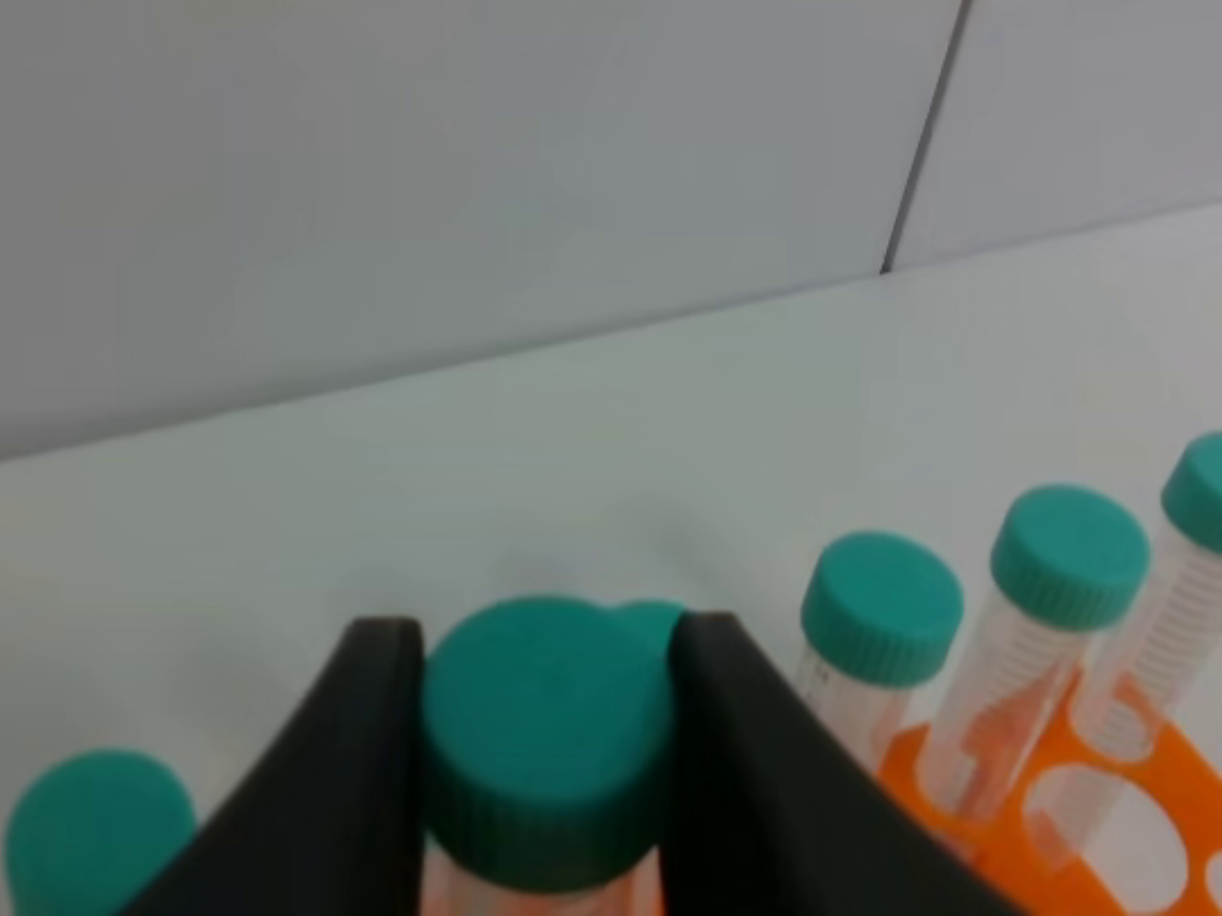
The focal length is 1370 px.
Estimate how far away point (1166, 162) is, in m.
0.530
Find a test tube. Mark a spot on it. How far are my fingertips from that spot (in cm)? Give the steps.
Where the fingertips would meet: at (547, 715), depth ≈ 12.4 cm
Test tube: at (542, 733), depth ≈ 9.9 cm
Ahead = object depth - fingertip depth = 9.9 - 12.4 = -2.5 cm
Right of the fingertips ≈ -0.1 cm
Down from the fingertips ≈ -0.5 cm
Total distance = √(ahead² + right² + down²) = √((-2.5)² + (-0.1)² + (-0.5)²) = 2.6 cm
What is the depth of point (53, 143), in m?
0.339
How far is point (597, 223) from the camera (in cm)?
43.0
